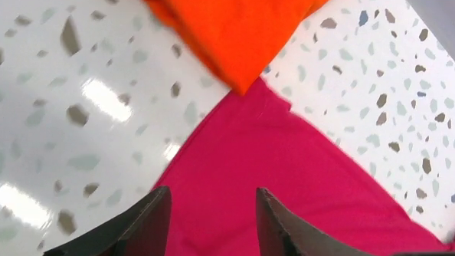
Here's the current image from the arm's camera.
[request] right of the claw: the cloth located at (236, 9)? (yes/no)
[reply] yes
[request] From the fingertips, how far forward (along the gripper axis) is the cloth located at (236, 9)? No need to be exact. Say it as you would aloud.
[reply] twenty centimetres
